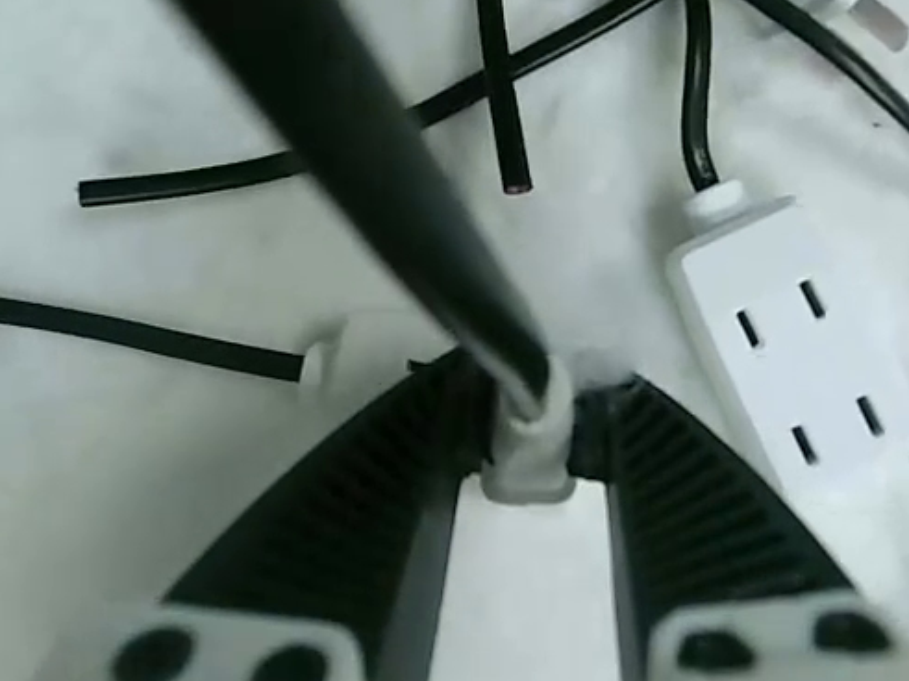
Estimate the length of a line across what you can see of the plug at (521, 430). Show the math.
Actual span ~ 1.1 cm
Endpoints: (493, 430), (571, 430)
Span in the image = 571 - 493 = 78 px
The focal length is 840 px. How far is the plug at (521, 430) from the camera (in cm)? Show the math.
Distance from the camera = focal length * actual span / span in the image = 840 * 1.1 / 78 = 11.8 cm
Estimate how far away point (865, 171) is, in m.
0.172
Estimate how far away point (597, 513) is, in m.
0.170
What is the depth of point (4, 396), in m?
0.184
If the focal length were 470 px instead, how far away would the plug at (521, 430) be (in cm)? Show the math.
Distance from the camera = focal length * actual span / span in the image = 470 * 1.1 / 78 = 6.6 cm
